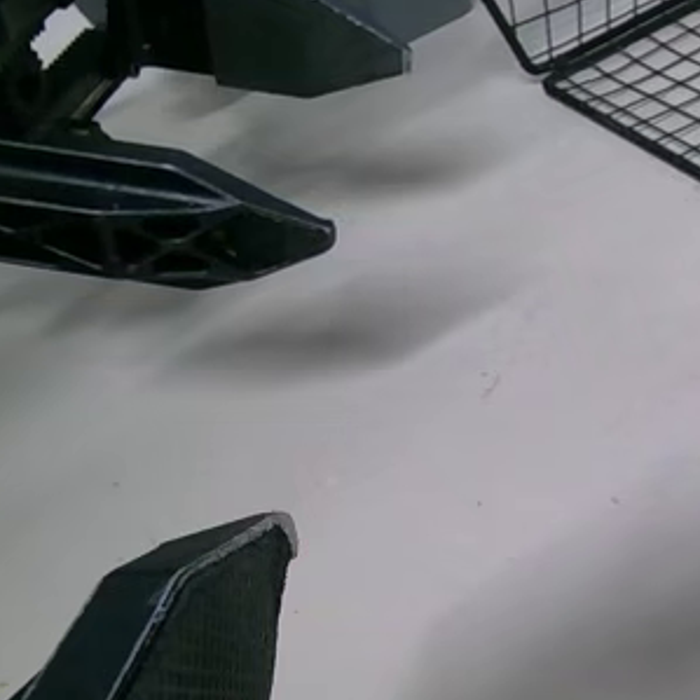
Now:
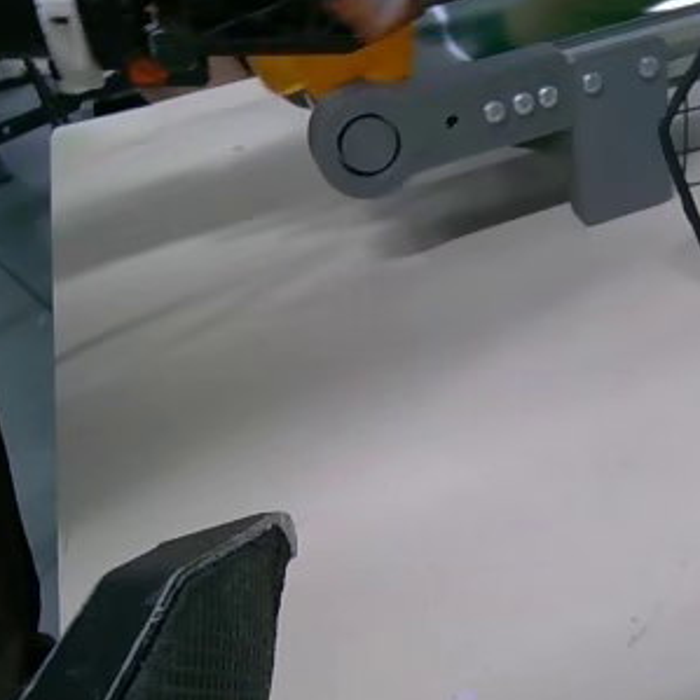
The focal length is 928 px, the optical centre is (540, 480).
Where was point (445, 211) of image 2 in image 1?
hidden
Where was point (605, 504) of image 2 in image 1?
[443, 283]
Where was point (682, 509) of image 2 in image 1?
[520, 270]
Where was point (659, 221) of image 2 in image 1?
[464, 28]
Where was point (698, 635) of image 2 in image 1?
[552, 372]
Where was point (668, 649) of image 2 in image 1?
[524, 390]
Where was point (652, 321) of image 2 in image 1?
[466, 118]
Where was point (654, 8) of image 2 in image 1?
out of view
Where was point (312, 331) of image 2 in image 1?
hidden
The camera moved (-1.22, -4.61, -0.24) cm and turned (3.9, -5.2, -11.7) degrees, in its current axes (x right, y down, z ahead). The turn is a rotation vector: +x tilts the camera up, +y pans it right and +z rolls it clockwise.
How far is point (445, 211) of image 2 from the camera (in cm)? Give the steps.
Match in image 1: hidden, so can't triangulate
Estimated depth ≈ 39.6 cm
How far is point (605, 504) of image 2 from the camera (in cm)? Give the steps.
Match in image 1: (443, 283)
Lens distortion: small
Without the rotation = (443, 283) rotated by (-3.9, 5.2, 11.7) degrees = (563, 342)
Parallax in y = 342 − 504 = -162 px
Pixels from centre = 342 − 480 = -138 px
Depth = (focal length × move down − pixels from centre × move ahead) ÷ parallax = (928 × (-4.61) − (-138) × (-0.24)) ÷ (-162) = (-4278.08 − 33.12) ÷ (-162) = -4311.2 ÷ (-162) = 26.6 cm
